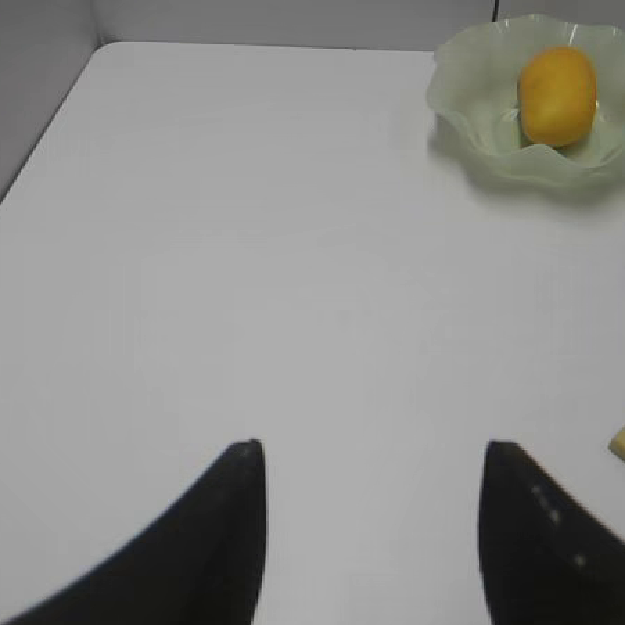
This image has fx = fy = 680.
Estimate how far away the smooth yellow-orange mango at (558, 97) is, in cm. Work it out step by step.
Physical size: about 6.0 cm
Endpoints: (518, 97), (595, 97)
Size in the image = 595 - 518 = 77 px
Depth = focal length * physical size / size in the image = 680 * 6.0 / 77 = 53.0 cm
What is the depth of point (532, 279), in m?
0.481
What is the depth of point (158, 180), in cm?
55.4
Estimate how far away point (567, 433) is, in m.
0.399
